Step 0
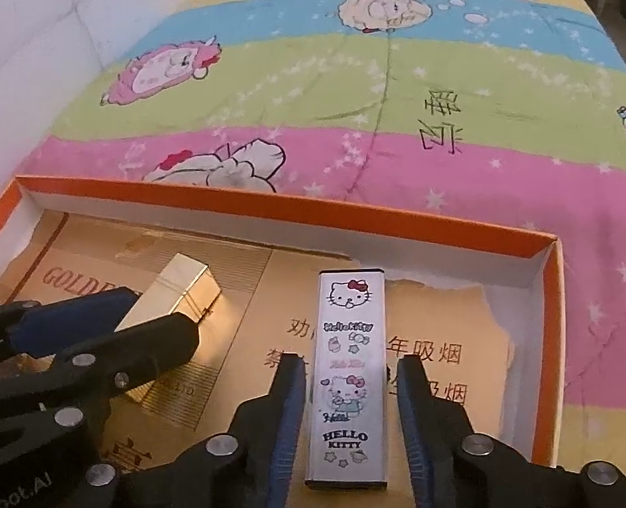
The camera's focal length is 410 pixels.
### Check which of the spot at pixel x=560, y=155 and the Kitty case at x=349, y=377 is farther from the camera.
the spot at pixel x=560, y=155

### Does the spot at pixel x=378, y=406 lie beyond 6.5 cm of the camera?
yes

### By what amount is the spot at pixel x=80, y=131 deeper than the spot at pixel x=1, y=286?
9.3 cm

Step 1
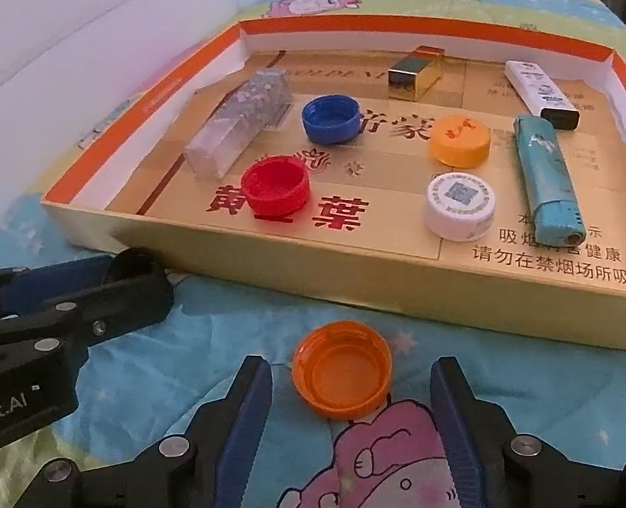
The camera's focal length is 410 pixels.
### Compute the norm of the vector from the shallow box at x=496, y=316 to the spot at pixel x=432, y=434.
4.3 cm

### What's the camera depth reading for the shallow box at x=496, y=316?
12.2 cm

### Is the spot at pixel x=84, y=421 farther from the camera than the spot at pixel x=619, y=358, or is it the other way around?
the spot at pixel x=84, y=421

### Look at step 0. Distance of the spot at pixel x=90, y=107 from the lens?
31.8 cm

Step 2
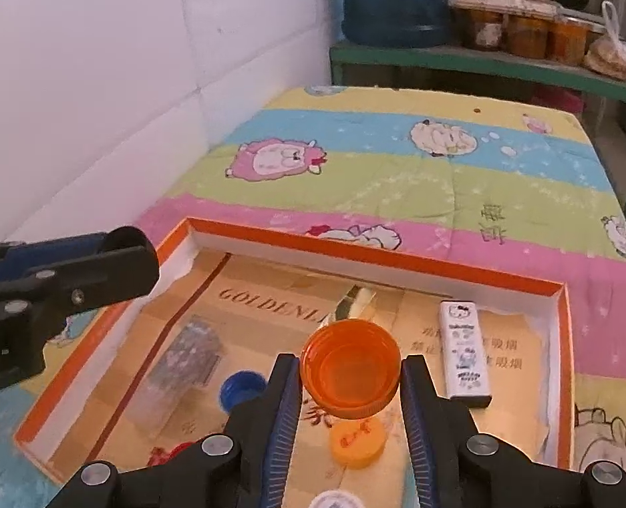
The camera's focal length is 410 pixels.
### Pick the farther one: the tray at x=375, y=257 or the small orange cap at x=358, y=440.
the tray

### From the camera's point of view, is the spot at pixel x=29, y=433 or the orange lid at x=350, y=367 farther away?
the spot at pixel x=29, y=433

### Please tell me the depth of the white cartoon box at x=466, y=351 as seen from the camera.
23.1 cm

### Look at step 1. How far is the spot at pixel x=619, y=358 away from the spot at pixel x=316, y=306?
11.3 cm

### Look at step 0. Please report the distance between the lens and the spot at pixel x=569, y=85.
22.3 cm

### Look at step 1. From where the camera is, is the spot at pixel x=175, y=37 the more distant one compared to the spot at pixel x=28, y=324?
yes

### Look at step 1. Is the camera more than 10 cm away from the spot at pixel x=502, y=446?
no

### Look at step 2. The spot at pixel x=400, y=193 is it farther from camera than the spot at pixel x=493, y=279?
yes

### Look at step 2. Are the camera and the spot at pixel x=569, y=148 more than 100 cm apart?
no

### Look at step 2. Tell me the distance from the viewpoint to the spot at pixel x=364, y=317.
27.8 cm

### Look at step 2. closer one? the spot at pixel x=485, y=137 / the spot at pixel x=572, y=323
the spot at pixel x=572, y=323

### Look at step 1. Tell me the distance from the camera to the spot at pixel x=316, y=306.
14.8 cm

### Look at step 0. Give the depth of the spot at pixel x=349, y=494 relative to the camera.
11.3 cm

